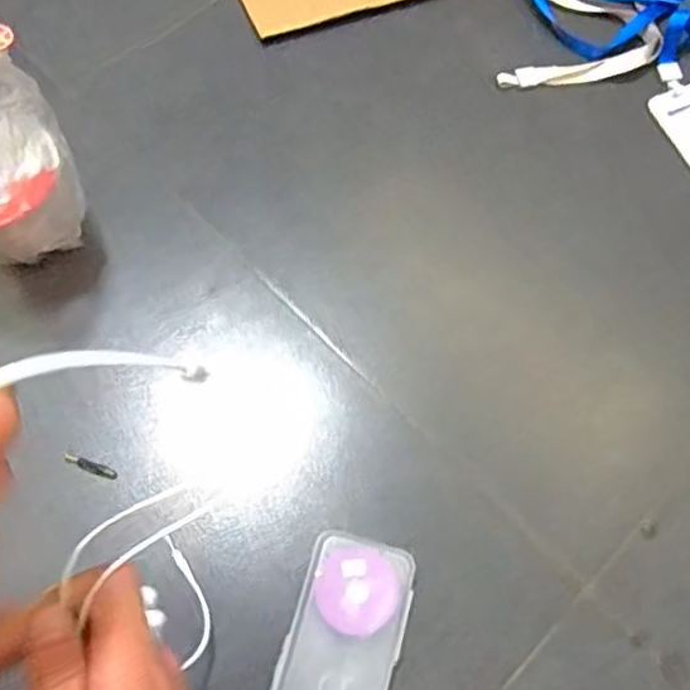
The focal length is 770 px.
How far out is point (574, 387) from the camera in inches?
23.41

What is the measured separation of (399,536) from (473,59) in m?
0.43

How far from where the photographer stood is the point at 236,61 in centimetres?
69.4

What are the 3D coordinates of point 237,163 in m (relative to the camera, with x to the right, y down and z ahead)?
(-0.090, -0.154, 0.652)

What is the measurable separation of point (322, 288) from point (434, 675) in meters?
0.30

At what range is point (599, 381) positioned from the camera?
597 mm

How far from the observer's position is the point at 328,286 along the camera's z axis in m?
0.62

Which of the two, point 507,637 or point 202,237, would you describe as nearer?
point 507,637

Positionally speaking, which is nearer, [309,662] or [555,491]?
[309,662]

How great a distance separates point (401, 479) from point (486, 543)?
75 mm

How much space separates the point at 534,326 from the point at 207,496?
28.2 cm

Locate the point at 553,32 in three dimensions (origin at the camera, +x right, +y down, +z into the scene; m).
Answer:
(0.198, -0.296, 0.724)

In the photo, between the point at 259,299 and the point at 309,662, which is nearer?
the point at 309,662

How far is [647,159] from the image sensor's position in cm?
67.6

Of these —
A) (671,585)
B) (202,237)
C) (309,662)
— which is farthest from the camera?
(202,237)

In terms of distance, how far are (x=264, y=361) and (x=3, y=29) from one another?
39.6 centimetres

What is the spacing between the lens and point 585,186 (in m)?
0.67

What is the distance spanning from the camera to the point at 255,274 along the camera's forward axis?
621mm

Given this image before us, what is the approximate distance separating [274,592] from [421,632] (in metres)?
0.11

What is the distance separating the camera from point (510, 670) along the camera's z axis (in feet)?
1.72

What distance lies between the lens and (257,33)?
0.70 m

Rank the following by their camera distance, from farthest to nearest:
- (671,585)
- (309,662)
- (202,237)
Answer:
(202,237) → (671,585) → (309,662)

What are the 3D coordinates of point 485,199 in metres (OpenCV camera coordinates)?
(0.119, -0.123, 0.651)
